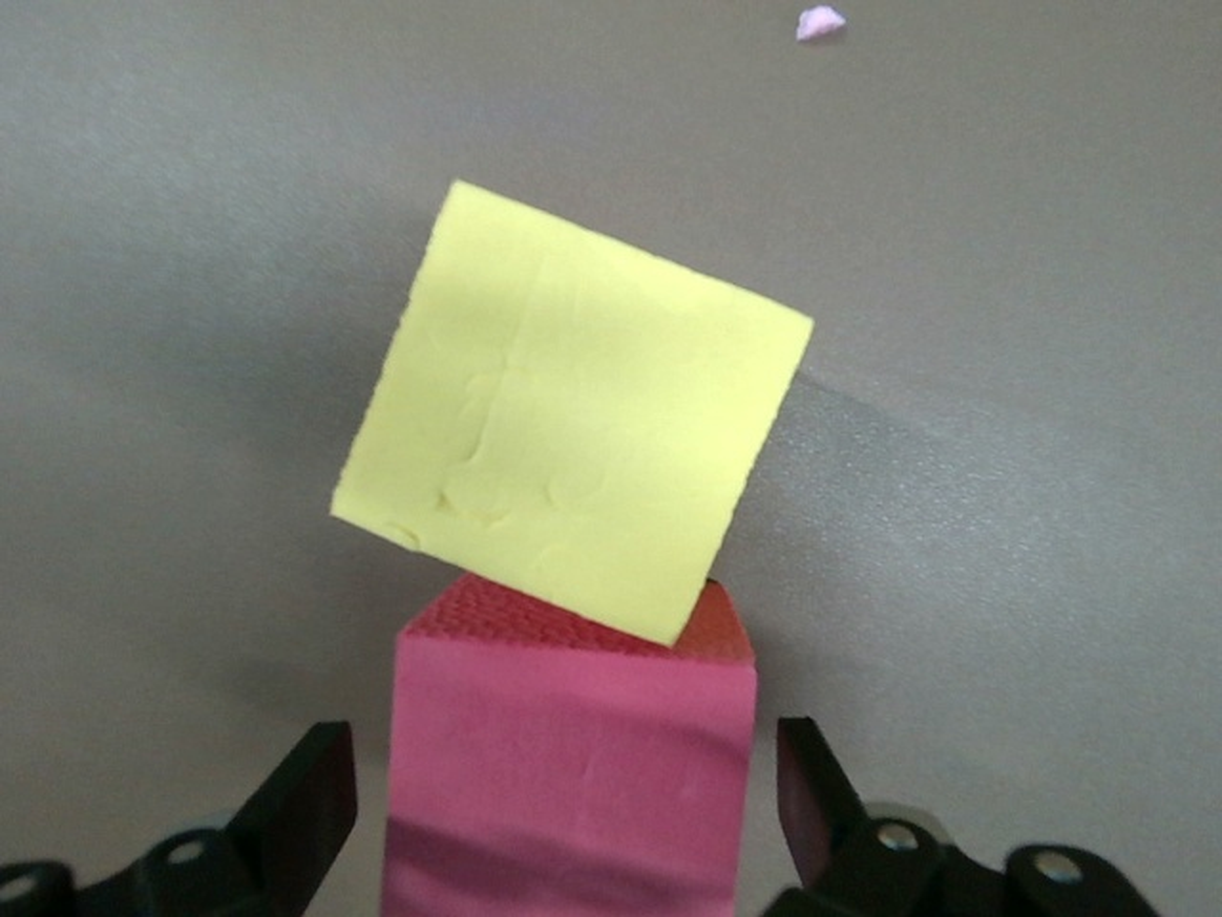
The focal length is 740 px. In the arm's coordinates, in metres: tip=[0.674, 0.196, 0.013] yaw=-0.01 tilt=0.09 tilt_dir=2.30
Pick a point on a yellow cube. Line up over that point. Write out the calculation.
Yellow cube: pixel (575, 440)
Where the gripper would land: (567, 730)
Error right in the picture ≈ 0.007 m
Error up in the picture ≈ 0.065 m
Picture right, in the arm's axes = (cos(yaw), sin(yaw)) = (cos(-0.01), sin(-0.01)) = (1.000, -0.010)
Picture up, in the arm's axes = (-sin(yaw), cos(yaw)) = (0.010, 1.000)
Move = error right × picture right + error up × picture up = 0.007 × (1.000, -0.010) + 0.065 × (0.010, 1.000) = (0.008, 0.065) m
Target = tip + move = (0.674, 0.196) + (0.008, 0.065) = (0.682, 0.261) m
Length of the move = √(0.008² + 0.065²) = 0.065 m
Already lined up (within 0.02 m)? 0.065 ≥ 0.02, so no
